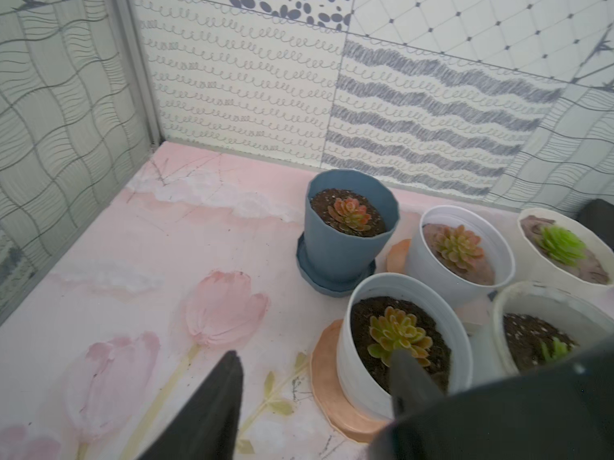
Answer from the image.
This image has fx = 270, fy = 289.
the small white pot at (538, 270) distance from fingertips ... 42 cm
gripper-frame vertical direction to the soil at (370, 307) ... down
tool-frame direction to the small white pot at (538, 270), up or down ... down
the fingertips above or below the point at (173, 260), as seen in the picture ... below
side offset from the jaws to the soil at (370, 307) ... 6 cm right
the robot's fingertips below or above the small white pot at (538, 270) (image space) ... below
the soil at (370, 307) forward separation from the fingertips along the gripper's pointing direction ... 17 cm
